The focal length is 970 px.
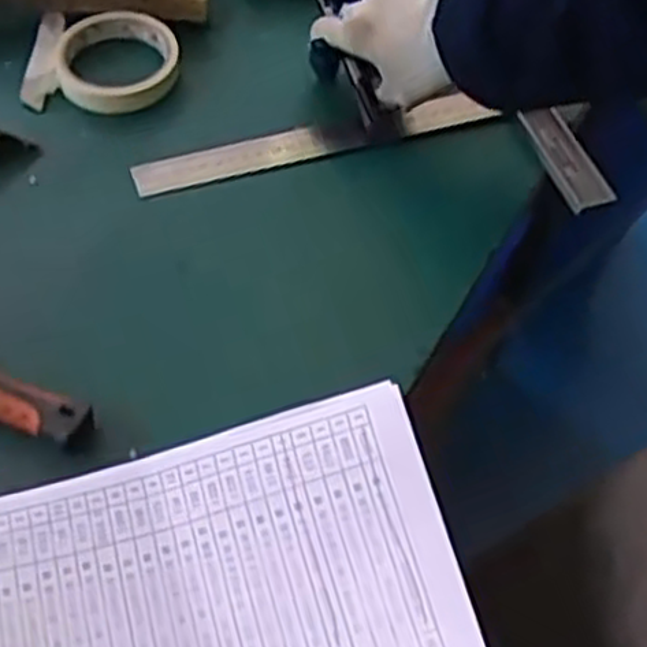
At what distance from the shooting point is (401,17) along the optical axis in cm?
63.8

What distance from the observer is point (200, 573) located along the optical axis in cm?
32.7

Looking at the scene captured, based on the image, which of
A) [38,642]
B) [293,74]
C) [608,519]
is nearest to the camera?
[38,642]

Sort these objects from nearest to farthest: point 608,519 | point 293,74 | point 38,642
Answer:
point 38,642
point 608,519
point 293,74

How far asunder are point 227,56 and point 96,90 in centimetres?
11.4

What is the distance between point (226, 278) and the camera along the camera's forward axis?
2.273 feet

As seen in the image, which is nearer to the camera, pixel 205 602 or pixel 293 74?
pixel 205 602

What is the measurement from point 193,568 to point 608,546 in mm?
368

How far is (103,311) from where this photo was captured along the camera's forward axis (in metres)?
0.671

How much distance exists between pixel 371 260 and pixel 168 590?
43.5 cm

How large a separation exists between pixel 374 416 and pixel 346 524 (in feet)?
0.126

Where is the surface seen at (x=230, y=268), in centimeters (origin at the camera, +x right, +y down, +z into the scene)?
(-6.7, -3.9, 69.0)

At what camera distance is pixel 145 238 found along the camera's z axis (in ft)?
2.149

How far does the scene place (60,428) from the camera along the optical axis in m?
0.508

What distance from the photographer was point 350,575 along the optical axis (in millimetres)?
319

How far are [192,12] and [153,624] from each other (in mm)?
533

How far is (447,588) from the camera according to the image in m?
0.313

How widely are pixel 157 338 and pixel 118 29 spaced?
23.4cm

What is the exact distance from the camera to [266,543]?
327 millimetres

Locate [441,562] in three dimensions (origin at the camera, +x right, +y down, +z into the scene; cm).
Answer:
(3.7, 7.7, 31.6)

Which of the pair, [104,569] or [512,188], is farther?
[512,188]

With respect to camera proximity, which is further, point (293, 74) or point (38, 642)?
point (293, 74)

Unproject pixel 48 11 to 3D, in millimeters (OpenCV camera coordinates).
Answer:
(-209, -238, 719)
